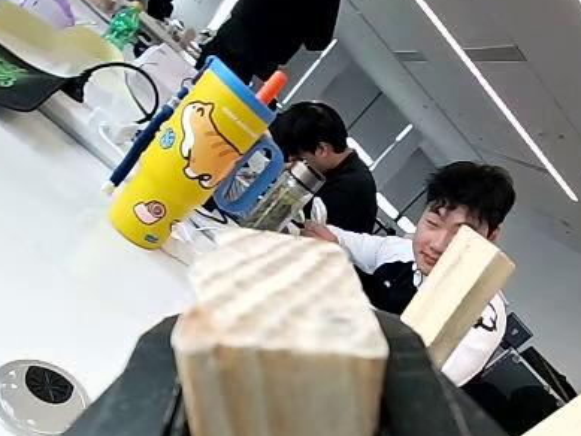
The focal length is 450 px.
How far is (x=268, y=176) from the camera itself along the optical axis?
54.7 cm

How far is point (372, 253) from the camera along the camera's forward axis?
128.4cm

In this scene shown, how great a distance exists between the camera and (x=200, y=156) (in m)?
0.471

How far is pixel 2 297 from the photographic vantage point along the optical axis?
0.285 metres

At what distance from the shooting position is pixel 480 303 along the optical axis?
0.773ft

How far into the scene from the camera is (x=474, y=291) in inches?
9.17

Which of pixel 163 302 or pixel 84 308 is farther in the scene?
pixel 163 302

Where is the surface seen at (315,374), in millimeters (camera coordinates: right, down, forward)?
(3, 20, 56)

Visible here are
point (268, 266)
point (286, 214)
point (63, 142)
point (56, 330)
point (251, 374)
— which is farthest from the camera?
point (286, 214)

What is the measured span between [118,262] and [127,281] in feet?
0.099

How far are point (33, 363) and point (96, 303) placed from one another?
9.9 centimetres

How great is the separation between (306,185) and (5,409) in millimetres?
617

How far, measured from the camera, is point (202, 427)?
5.7 cm

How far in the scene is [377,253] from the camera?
1.282 metres

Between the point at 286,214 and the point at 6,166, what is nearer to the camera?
the point at 6,166

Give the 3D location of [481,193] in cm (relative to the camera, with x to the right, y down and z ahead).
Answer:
(40.5, -4.8, 99.3)

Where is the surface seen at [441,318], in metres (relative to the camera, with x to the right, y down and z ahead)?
(0.080, 0.054, 0.237)

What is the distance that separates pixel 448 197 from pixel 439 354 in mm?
818

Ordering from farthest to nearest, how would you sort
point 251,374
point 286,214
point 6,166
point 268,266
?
point 286,214 > point 6,166 > point 268,266 > point 251,374

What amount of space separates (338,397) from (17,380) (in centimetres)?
25.0

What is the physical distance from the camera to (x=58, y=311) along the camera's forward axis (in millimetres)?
313

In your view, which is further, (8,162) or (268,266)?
(8,162)

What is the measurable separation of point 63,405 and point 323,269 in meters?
0.238
